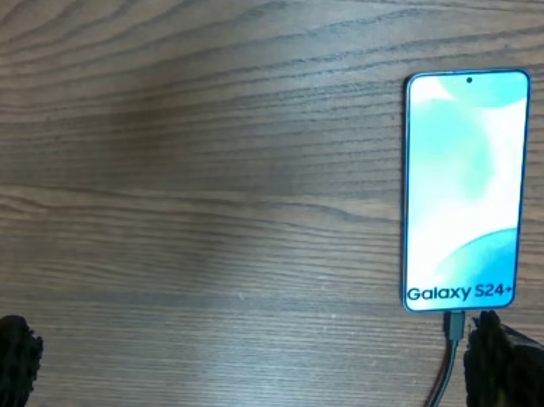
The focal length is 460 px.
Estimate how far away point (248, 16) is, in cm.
27.3
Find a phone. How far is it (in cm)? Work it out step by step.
Position in the image: (468, 104)
Endpoints: (464, 308), (468, 70)
Span in pixels = √((468 - 464)² + (308 - 70)²) = 238 px
Actual span ≈ 15.6 cm
Distance from the camera = focal length · actual span / span in pixels = 460 · 15.6 / 238 = 30.2 cm
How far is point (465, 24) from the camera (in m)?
0.276
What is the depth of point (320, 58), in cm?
27.9
